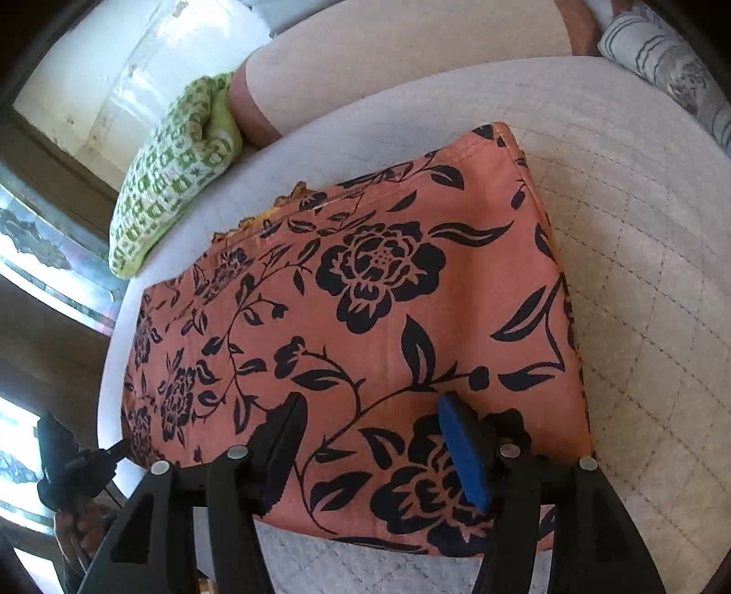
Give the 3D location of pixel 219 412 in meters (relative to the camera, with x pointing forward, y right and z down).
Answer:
(0.167, -0.101, 0.066)

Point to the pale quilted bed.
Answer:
[640,229]

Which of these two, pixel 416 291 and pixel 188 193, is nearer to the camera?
pixel 416 291

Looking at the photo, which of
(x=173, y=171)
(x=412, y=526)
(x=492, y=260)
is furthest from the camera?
(x=173, y=171)

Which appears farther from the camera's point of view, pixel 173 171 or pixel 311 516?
pixel 173 171

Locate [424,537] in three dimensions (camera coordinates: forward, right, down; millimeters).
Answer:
(86, 24, 89)

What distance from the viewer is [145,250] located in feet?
1.847

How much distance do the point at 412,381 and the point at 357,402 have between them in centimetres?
2.7

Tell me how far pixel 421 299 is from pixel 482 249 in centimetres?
4.2

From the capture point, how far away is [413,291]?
13.5 centimetres

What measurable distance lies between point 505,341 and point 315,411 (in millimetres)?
94

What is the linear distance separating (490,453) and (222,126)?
0.738 meters

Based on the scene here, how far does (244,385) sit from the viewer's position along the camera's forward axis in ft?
0.539

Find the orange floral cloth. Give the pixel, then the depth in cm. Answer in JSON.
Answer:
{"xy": [366, 297], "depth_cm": 14.7}

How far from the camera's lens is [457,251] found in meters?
0.135

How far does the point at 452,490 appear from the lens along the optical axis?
0.091 m

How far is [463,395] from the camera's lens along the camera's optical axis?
10.9 cm

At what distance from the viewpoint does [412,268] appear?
0.462ft

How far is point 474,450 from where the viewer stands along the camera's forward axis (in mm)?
74
